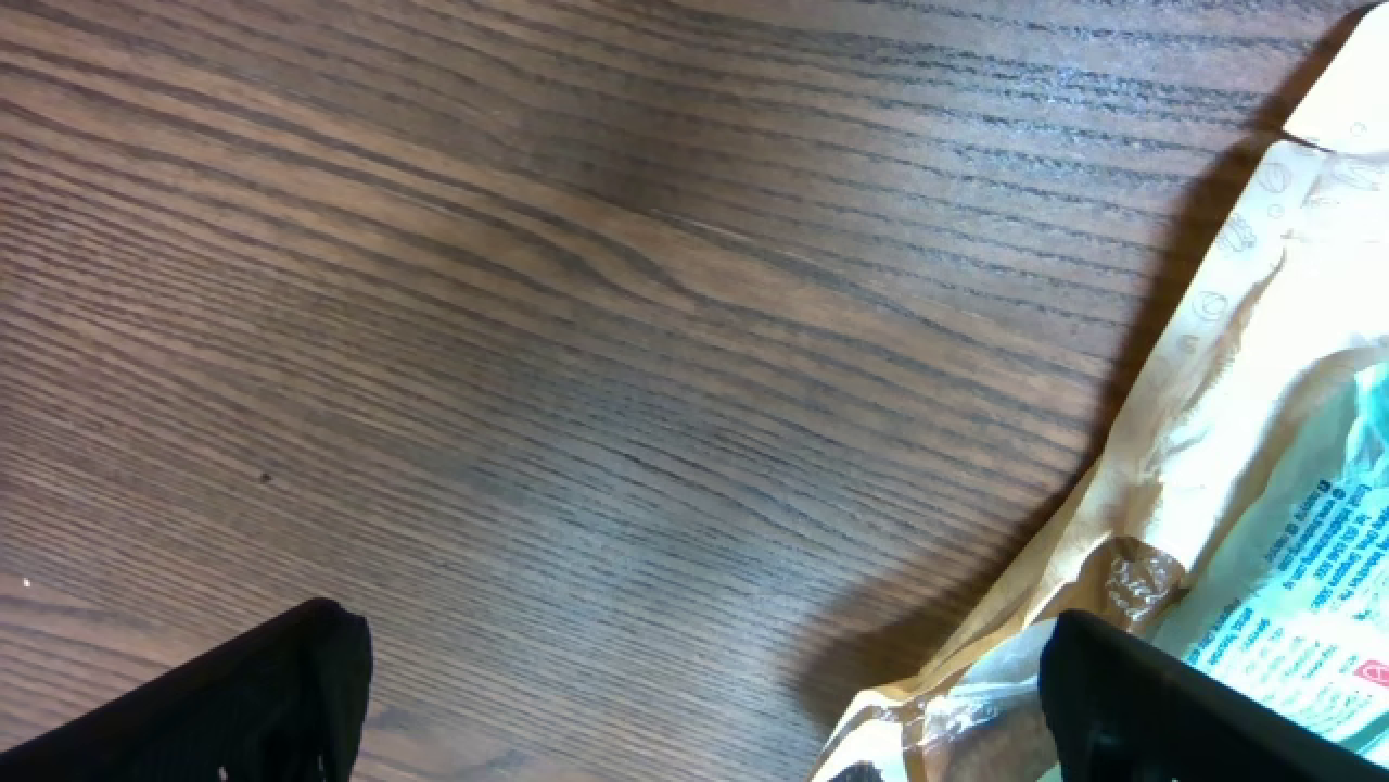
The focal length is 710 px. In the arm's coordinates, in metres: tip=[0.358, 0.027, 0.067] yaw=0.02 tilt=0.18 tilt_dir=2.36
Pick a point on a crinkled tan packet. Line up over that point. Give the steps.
Crinkled tan packet: pixel (1281, 318)
Spot straight below the gripper: (734, 437)
Gap right in the image ≈ 0.107 m
Gap up in the image ≈ 0.034 m
Image right, in the arm's axes = (cos(yaw), sin(yaw)) = (cos(0.02), sin(0.02)) = (1.000, 0.020)
Image up, in the arm's axes = (-sin(yaw), cos(yaw)) = (-0.020, 1.000)
Move = gap right × image right + gap up × image up = 0.107 × (1.000, 0.020) + 0.034 × (-0.020, 1.000) = (0.106, 0.036) m
Target = tip + move = (0.358, 0.027) + (0.106, 0.036) = (0.464, 0.063) m
Length of the move = √(0.106² + 0.036²) = 0.112 m
Lined up before the move (within 0.02 m)? 0.112 ≥ 0.02, so no
